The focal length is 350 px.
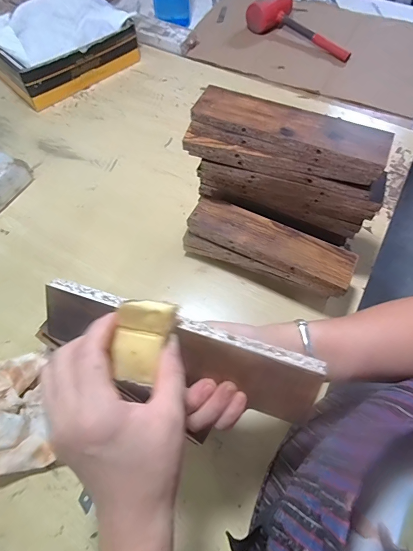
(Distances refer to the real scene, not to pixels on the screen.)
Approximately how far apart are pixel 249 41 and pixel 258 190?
72.6 cm

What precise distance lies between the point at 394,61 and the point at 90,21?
2.683 feet

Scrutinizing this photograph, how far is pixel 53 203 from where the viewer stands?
64.7cm

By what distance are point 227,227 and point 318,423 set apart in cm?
27.9

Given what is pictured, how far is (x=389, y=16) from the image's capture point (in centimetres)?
101.9

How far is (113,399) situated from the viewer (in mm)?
219

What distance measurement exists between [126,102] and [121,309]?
0.703 m

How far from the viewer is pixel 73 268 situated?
558mm

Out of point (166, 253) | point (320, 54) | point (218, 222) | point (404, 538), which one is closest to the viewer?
point (404, 538)

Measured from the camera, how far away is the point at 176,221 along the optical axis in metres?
0.637

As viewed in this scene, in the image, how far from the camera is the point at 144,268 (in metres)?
0.584

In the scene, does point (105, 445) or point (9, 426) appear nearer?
point (105, 445)

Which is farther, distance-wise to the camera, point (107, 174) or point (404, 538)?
point (107, 174)

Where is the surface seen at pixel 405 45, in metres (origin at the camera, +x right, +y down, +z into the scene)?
(0.580, -0.672, 0.978)

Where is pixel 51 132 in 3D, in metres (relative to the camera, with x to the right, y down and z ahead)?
(-0.340, -0.313, 0.738)

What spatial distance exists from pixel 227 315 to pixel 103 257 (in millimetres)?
231

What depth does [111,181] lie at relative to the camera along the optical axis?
68.6 cm

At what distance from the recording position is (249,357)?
0.278 meters

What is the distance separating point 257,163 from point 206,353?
27.8 centimetres

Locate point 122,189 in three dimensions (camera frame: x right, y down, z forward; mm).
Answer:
(-167, -172, 680)

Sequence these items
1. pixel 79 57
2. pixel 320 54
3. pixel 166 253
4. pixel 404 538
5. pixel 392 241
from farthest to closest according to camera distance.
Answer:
pixel 392 241 > pixel 320 54 > pixel 79 57 > pixel 166 253 > pixel 404 538

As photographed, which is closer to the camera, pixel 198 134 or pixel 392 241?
pixel 198 134

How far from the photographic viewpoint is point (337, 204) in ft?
1.526
